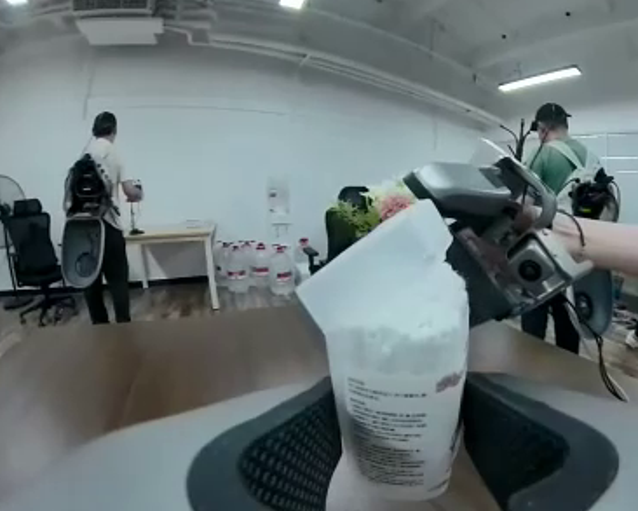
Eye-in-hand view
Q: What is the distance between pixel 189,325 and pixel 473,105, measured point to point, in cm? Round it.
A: 494 cm
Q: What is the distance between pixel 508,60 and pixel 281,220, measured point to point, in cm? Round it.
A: 416 cm
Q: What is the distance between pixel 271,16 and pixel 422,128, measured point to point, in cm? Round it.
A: 260 cm
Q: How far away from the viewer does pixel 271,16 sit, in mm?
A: 2478 mm
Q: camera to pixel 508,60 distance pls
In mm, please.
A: 2767 mm
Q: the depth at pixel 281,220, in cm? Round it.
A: 325 cm
